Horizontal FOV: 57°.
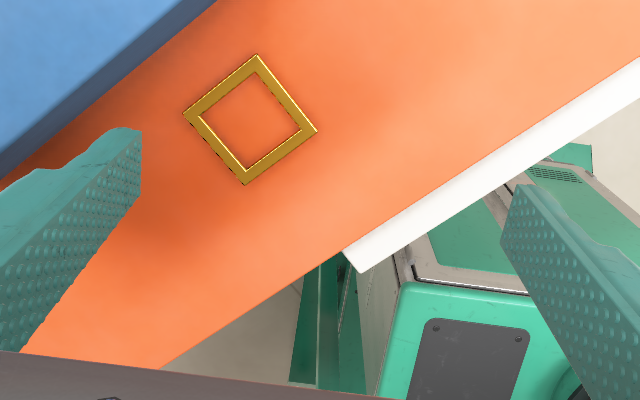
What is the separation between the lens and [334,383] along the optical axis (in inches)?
31.14

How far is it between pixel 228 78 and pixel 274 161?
54 millimetres

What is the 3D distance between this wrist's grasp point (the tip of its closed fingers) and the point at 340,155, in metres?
0.14

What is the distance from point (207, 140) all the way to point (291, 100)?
5.4 cm

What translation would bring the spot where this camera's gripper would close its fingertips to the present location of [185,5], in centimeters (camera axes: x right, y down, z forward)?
(-5.1, -6.6, 0.5)

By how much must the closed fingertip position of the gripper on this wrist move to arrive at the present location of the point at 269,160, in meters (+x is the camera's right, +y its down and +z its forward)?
(-0.032, -0.019, 0.137)

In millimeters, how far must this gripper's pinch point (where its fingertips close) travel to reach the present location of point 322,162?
141

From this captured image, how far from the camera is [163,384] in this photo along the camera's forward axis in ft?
0.24

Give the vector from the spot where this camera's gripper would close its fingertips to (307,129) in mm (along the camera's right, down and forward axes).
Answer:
(-10, -36, 130)

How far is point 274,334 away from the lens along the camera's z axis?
1.52 metres

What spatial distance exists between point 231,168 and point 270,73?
2.38 inches

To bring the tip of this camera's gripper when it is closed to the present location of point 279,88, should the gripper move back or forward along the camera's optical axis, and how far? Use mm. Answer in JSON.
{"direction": "forward", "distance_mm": 121}

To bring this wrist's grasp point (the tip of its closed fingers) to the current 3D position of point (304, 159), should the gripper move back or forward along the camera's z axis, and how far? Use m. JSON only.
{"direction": "forward", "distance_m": 0.140}

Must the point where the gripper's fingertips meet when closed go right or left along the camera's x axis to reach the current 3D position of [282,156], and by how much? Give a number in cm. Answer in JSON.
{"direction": "left", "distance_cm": 2.4}

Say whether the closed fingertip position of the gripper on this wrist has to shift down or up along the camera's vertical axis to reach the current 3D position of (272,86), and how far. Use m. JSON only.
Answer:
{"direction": "up", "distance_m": 0.059}

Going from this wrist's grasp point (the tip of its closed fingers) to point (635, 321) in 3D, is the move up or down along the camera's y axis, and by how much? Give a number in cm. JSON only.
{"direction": "down", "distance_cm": 3.0}

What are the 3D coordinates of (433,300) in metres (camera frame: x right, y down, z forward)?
(0.110, 0.097, 0.574)

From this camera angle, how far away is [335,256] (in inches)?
44.45

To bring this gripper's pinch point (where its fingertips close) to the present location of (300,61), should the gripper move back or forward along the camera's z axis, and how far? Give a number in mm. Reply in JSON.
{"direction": "forward", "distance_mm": 118}

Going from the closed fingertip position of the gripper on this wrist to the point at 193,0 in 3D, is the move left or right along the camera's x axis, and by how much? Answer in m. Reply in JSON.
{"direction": "left", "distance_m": 0.049}
